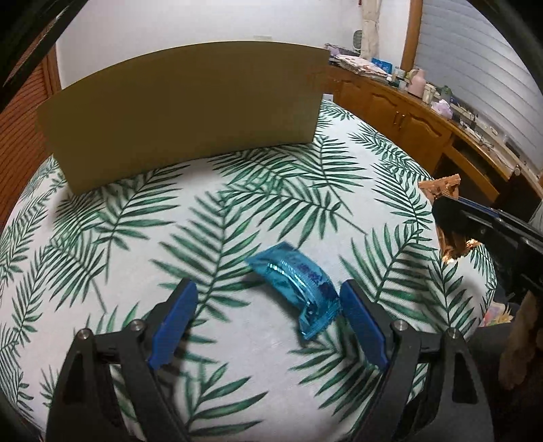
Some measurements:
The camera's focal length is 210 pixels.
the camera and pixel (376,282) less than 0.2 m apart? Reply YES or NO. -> YES.
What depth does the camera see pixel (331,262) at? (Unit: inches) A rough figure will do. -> Somewhere near 5 in.
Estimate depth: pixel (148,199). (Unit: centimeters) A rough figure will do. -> Roughly 17 cm from the viewpoint.
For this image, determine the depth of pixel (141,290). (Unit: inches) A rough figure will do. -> Approximately 4 in.
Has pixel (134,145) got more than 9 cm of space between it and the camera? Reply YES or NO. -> YES.
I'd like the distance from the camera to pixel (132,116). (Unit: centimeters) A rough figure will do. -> Roughly 14 cm.
